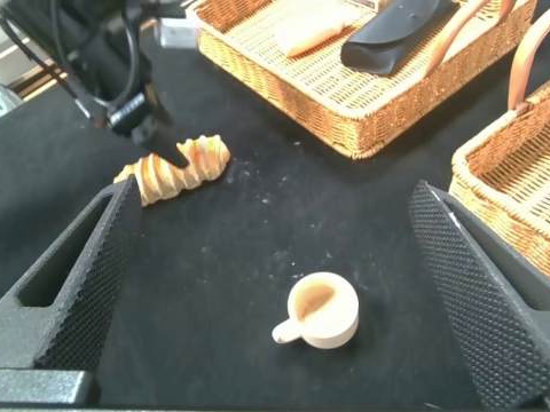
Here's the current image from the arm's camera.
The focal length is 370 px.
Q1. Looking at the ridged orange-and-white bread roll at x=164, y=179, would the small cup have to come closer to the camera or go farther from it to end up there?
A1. farther

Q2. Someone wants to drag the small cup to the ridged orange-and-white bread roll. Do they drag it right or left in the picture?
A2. left

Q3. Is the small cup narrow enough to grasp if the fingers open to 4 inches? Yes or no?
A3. yes

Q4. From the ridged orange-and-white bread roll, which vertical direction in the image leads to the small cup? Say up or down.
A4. down

